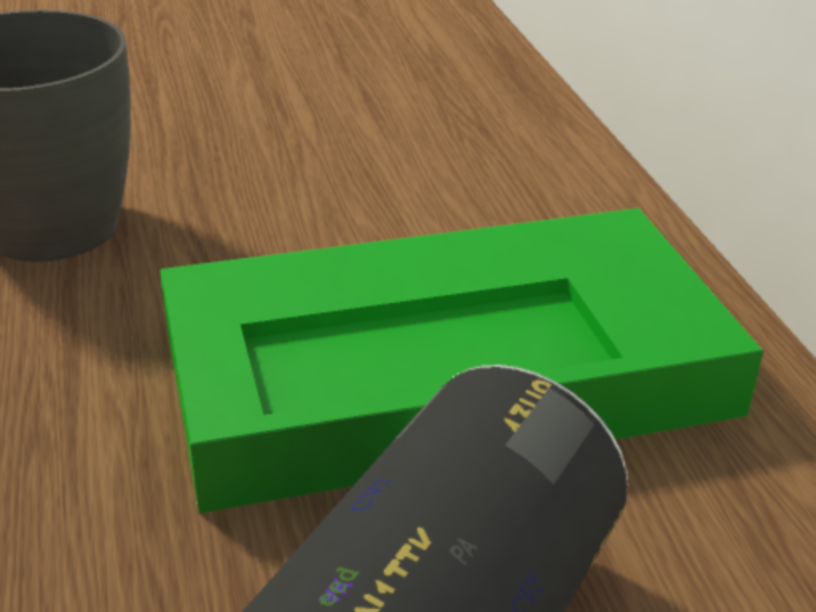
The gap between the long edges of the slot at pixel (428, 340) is 5.1 cm.
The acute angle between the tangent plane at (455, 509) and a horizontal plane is 10 deg.
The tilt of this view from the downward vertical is 55 deg.
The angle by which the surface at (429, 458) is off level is 15 deg.
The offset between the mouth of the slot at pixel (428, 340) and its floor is 0.7 cm.
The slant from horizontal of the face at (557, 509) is 47 deg.
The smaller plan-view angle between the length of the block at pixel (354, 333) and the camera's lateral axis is 15 deg.
